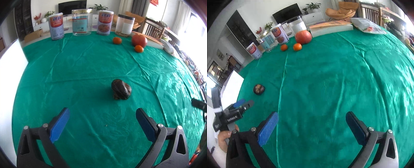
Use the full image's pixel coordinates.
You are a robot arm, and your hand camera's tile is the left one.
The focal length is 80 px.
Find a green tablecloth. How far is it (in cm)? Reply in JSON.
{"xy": [80, 72], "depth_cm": 16.9}
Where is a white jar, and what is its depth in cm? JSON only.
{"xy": [124, 25], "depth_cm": 28.5}
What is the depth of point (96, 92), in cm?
14.6
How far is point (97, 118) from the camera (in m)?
0.120
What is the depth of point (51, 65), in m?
0.172
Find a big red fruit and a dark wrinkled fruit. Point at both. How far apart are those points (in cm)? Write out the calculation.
Big red fruit: at (139, 40), depth ≈ 25.0 cm
Dark wrinkled fruit: at (121, 89), depth ≈ 12.3 cm
Offset in the image plane ≈ 21.5 cm
Depth offset = 25.0 − 12.3 = 12.7 cm
Distance = √(offset in the image plane² + depth offset²) = √(21.5² + 12.7²) = 25.0 cm
